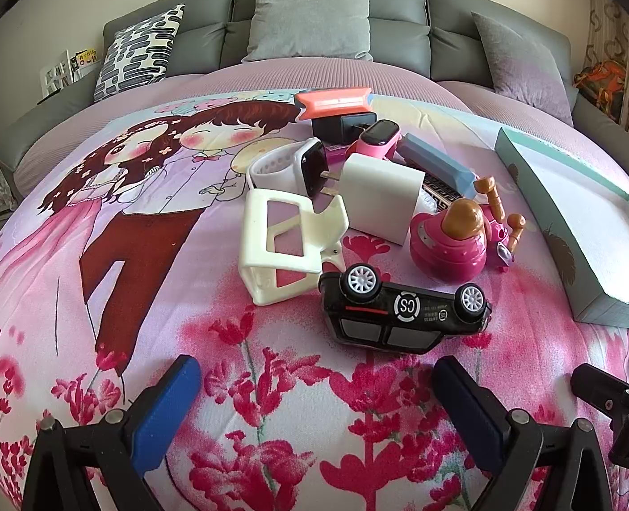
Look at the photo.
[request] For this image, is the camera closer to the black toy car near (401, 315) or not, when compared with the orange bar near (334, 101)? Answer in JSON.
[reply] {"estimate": true}
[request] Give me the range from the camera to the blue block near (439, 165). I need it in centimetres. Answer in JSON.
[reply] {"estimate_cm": 17.2}
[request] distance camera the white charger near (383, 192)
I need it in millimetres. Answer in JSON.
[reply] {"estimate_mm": 133}
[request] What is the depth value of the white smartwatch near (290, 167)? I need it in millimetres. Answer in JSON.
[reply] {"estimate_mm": 160}
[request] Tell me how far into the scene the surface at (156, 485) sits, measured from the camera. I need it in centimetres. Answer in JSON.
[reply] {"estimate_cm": 6.2}
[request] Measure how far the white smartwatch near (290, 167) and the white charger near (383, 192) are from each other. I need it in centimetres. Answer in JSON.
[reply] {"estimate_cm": 6.0}
